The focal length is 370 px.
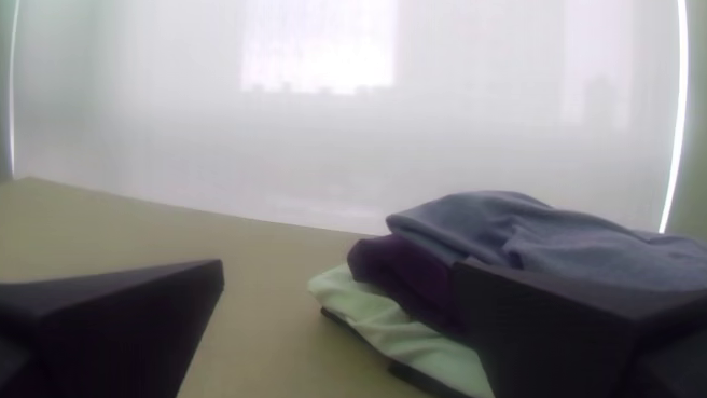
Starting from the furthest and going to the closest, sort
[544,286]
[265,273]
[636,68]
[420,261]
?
[636,68] → [265,273] → [420,261] → [544,286]

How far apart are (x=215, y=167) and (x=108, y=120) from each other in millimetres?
334

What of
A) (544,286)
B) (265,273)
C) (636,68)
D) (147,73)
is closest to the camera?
(544,286)

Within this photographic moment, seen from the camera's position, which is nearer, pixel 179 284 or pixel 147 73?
pixel 179 284

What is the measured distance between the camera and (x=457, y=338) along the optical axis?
0.25 meters

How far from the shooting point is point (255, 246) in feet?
1.59

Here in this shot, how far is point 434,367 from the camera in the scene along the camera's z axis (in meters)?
0.24

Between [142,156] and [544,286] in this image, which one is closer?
[544,286]

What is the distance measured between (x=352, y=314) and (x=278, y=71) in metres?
0.51

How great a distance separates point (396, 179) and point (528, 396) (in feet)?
1.98

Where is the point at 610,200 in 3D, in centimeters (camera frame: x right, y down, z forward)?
(51.0, 1.0, 60.6)

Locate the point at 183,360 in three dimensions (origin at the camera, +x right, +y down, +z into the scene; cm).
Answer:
(-4.2, 4.2, 8.0)

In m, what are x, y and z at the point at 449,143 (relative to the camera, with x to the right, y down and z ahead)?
(0.171, -0.096, 0.636)

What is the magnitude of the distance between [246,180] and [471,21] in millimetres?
524

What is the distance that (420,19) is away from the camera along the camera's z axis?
0.59 m

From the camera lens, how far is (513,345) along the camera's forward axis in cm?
7.6

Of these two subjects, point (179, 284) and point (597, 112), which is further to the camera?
point (597, 112)

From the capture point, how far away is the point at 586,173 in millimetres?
603

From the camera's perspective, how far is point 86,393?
45mm

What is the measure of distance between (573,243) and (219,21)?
0.71 metres

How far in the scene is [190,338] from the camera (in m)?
0.08

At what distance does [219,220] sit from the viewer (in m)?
0.56

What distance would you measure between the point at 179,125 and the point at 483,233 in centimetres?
66.0
